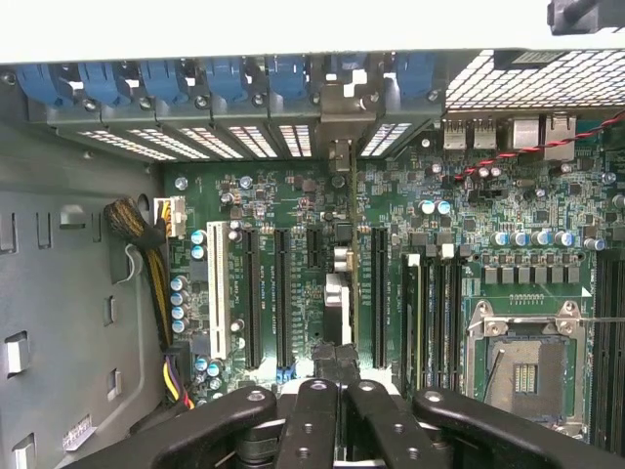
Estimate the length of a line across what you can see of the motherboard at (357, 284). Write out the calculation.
Real span ≈ 27.8 cm
Endpoints: (172, 284), (608, 284)
Span in pixels = 608 − 172 = 436 px
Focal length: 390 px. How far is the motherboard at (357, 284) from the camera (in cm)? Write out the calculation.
Distance = focal length × real span ÷ span in pixels = 390 × 27.8 ÷ 436 = 24.9 cm
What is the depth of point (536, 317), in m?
0.243
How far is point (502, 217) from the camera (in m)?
0.244
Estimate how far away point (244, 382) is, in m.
0.256
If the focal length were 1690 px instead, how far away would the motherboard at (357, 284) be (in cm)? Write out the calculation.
Distance = focal length × real span ÷ span in pixels = 1690 × 27.8 ÷ 436 = 107.8 cm
